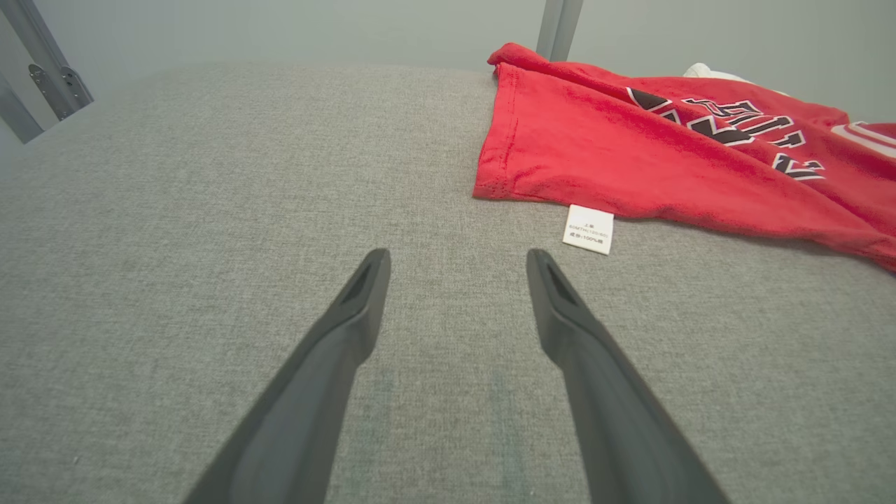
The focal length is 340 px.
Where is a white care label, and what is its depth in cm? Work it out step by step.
Pixel: (589, 222)
Edge pixels: (565, 224), (612, 234)
Size in pixels = sqrt((612 - 565)**2 + (234 - 224)**2) = 48 px
Real size ~ 2.7 cm
Distance = focal length * real size / size in pixels = 340 * 2.7 / 48 = 19.1 cm
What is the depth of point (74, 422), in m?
0.123
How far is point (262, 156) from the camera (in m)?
0.234
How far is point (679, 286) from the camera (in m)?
0.178
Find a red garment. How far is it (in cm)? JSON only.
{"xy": [708, 152], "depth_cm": 24.9}
